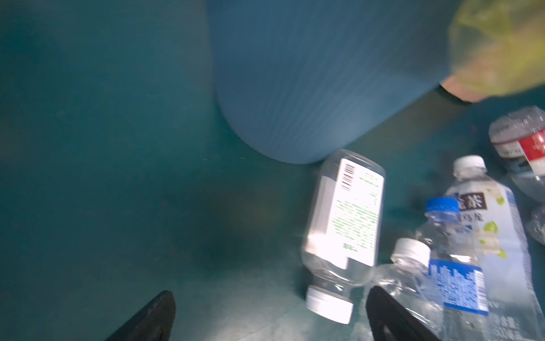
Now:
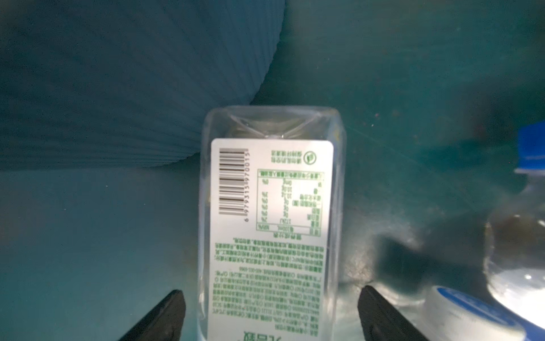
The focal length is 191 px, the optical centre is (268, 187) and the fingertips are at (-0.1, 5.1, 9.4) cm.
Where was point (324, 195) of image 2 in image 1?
[378, 194]
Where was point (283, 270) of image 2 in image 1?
[360, 219]
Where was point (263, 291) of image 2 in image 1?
[352, 226]
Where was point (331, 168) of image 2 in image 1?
[381, 186]
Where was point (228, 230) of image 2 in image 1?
[342, 195]
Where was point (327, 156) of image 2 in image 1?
[381, 181]
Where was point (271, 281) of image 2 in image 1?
[355, 223]
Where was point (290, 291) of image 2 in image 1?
[362, 229]
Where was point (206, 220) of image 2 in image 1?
[333, 188]
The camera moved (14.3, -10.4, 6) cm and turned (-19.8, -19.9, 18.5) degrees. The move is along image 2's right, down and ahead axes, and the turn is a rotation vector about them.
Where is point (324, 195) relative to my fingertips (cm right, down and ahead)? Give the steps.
In image 1: (378, 194)
Lens distortion: small
Corrected for the turn = (378, 194) rotated by (19.8, 19.9, -18.5) degrees = (495, 48)
Parallax in x = 495 - 324 = 171 px
Pixels from centre = 495 - 268 = 227 px
Depth = (focal length · move right - pixels from centre · move ahead) / parallax = (191 · 14.3 - 227 · 6) / 171 = (2731.3 - 1362) / 171 = 1369.3 / 171 = 8.0 cm
Right of the camera = (x - centre x) · depth / focal length = (324 - 268) · 8.0 / 191 = 2.3 cm
Down from the camera = (y - centre y) · depth / focal length = (195 - 187) · 8.0 / 191 = 0.3 cm
Offset = (right, down, depth) - fingertips = (2.3, 0.3, 8.0) - (-0.1, 5.1, 9.4) = (2.4, -4.8, -1.4) cm
Would the fingertips close on that exact spot? no
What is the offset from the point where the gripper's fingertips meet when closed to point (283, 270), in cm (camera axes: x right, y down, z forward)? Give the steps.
In image 1: (360, 219)
Lens distortion: small
Corrected for the turn = (360, 219) rotated by (19.8, 19.9, -18.5) degrees = (464, 97)
Parallax in x = 464 - 283 = 181 px
Pixels from centre = 464 - 268 = 196 px
Depth = (focal length · move right - pixels from centre · move ahead) / parallax = (191 · 14.3 - 196 · 6) / 181 = (2731.3 - 1176) / 181 = 1555.3 / 181 = 8.6 cm
Right of the camera ≈ 0.6 cm
Down from the camera ≈ 3.5 cm
Offset = (right, down, depth) - fingertips = (0.6, 3.5, 8.6) - (-0.1, 5.1, 9.4) = (0.7, -1.6, -0.8) cm
Would the fingertips close on that exact spot? no
